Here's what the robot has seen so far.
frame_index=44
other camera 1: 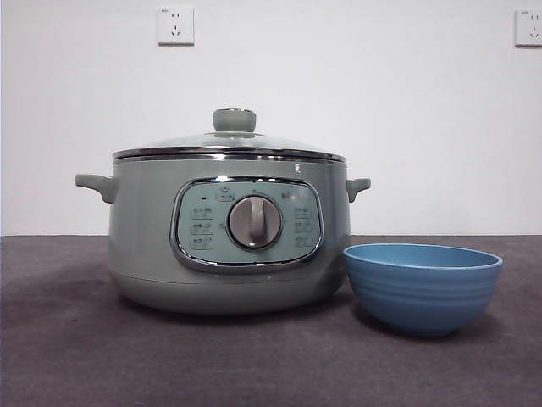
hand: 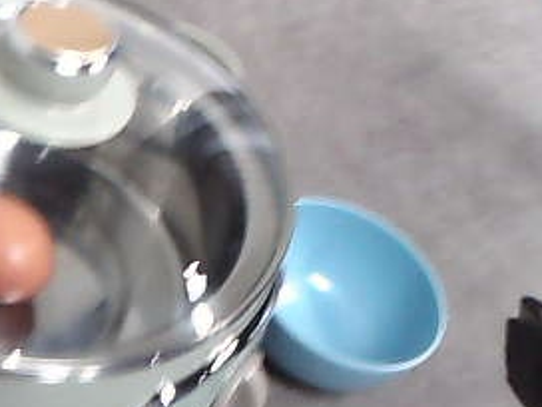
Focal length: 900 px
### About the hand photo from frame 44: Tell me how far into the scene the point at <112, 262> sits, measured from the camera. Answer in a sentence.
In camera coordinates, the point at <112, 262> has a depth of 49.2 cm.

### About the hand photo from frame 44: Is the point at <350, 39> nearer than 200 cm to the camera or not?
Yes

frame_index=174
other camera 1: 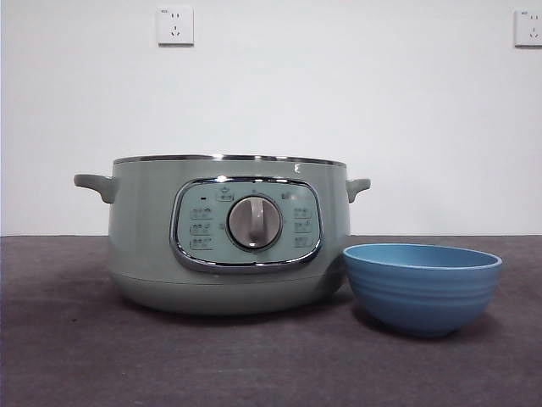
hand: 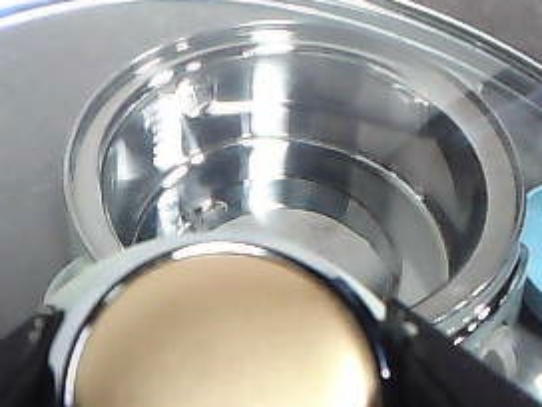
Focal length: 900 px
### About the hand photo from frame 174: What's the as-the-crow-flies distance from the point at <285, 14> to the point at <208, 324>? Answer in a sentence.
Between the point at <285, 14> and the point at <208, 324>, the distance is 11.9 cm.

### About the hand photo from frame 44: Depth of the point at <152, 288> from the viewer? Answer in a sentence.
The camera depth at the point at <152, 288> is 47.6 cm.

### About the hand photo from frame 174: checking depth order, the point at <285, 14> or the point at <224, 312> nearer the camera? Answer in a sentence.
Depth-wise, of the point at <285, 14> and the point at <224, 312>, the nearer is the point at <224, 312>.

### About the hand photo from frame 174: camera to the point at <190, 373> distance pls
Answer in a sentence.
The distance between the lens and the point at <190, 373> is 10.3 cm.

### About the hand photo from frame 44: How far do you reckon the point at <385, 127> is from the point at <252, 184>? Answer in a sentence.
Taking depth into account, the point at <385, 127> and the point at <252, 184> are 31.3 cm apart.

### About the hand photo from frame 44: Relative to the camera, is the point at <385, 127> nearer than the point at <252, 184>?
No

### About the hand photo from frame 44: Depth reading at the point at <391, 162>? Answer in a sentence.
The distance from the camera to the point at <391, 162> comes out to 70.2 cm.

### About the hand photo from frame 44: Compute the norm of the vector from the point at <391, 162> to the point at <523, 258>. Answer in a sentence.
The direct distance between the point at <391, 162> and the point at <523, 258> works out to 11.8 cm.

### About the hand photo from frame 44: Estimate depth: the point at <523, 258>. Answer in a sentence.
The camera depth at the point at <523, 258> is 67.5 cm.

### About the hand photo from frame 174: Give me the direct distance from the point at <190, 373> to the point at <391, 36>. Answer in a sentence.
The point at <190, 373> and the point at <391, 36> are 12.6 cm apart.

